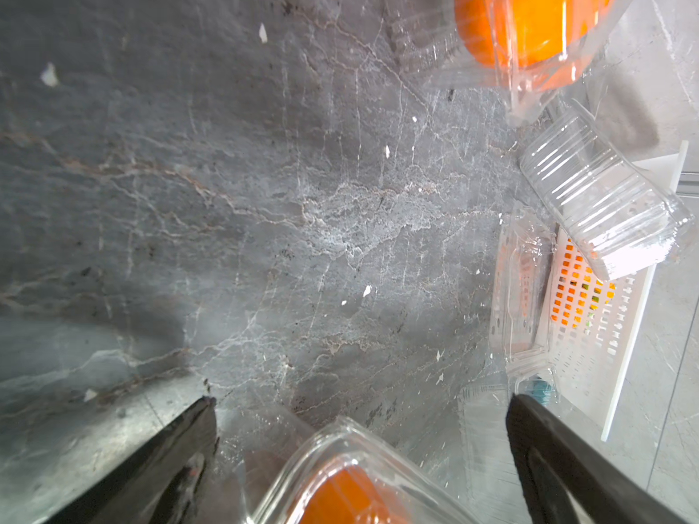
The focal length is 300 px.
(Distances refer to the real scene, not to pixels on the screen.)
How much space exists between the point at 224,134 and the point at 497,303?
29.2cm

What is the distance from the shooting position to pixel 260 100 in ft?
0.337

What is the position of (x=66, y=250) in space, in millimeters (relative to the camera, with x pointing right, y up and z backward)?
(-73, 3, -81)

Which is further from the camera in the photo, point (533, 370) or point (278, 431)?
point (533, 370)

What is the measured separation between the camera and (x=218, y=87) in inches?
3.69

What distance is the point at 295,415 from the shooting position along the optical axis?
5.80 inches

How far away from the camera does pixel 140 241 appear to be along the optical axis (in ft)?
0.297

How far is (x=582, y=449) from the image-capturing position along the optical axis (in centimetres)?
6.9

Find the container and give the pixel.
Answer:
[345, 436]

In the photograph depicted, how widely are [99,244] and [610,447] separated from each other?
83.4 cm

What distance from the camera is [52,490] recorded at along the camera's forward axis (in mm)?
92

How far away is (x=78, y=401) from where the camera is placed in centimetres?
9.0

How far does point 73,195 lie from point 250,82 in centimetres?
5.8

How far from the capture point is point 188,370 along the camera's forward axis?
0.356 feet

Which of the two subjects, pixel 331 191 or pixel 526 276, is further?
pixel 526 276

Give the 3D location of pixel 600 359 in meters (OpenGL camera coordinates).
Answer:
(0.309, -0.111, -0.355)

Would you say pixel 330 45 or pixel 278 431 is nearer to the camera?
pixel 330 45

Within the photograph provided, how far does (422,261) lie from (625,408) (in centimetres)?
67.1
